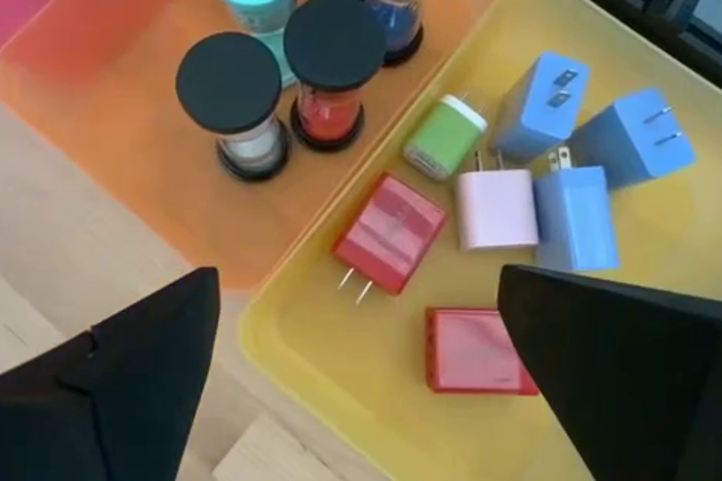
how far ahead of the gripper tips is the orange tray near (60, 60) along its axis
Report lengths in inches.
Estimated 8.1 inches.

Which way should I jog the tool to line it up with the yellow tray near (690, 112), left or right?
Right, as far as I can tell.

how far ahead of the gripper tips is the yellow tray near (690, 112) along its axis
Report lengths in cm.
The yellow tray near (690, 112): 17.9 centimetres.

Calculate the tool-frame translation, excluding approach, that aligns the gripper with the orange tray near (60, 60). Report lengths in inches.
Go 6.4 inches to the left and 1.3 inches up.

